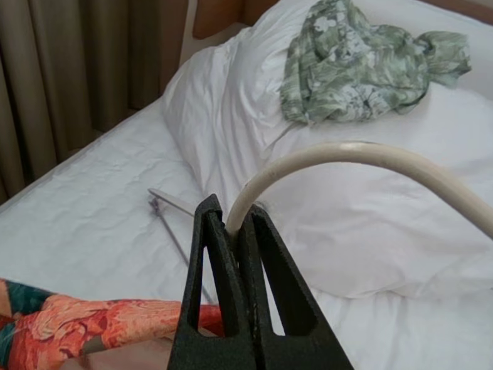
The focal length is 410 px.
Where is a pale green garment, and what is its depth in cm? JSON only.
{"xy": [364, 69], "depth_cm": 85.8}
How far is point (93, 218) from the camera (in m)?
1.030
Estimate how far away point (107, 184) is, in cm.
111.1
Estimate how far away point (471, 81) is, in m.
1.141
